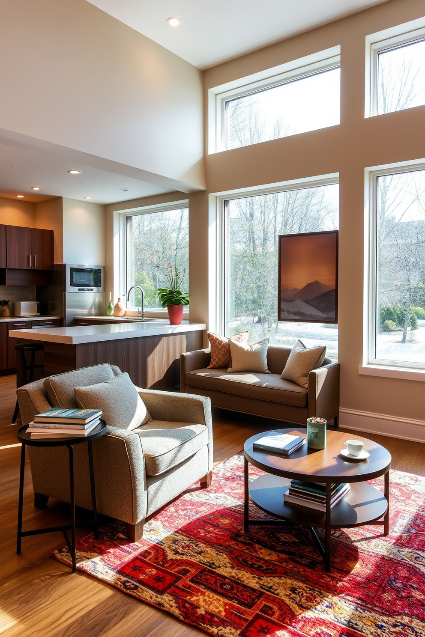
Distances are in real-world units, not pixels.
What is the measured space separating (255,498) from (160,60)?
4132 mm

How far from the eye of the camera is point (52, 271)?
7.03 m

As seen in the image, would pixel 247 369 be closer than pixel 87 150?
No

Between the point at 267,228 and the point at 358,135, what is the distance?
4.25 ft

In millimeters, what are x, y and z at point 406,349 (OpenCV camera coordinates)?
(1718, 271, 3844)

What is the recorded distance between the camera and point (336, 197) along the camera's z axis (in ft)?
13.9

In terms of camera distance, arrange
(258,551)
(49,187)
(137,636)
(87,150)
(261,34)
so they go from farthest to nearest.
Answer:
1. (49,187)
2. (261,34)
3. (87,150)
4. (258,551)
5. (137,636)

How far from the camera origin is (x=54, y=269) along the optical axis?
6941 mm

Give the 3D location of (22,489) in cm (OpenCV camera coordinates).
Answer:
(-88, 79, 201)

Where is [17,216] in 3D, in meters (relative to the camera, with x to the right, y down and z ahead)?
(-3.13, -1.64, 6.98)

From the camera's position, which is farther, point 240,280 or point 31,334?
point 240,280

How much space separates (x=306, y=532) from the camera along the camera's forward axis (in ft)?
7.45

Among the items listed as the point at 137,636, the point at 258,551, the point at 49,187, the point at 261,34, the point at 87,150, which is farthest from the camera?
the point at 49,187

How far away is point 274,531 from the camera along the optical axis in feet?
7.49

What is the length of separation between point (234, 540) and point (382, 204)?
3.12 meters

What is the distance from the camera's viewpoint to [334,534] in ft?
7.39

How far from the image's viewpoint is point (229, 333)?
202 inches

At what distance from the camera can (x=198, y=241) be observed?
5.08 meters

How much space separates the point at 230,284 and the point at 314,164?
1636 millimetres

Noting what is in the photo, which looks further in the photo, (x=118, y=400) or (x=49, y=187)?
(x=49, y=187)

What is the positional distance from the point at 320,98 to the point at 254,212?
4.23 ft

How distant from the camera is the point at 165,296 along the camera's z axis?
493 centimetres

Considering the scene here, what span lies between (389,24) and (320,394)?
319 cm
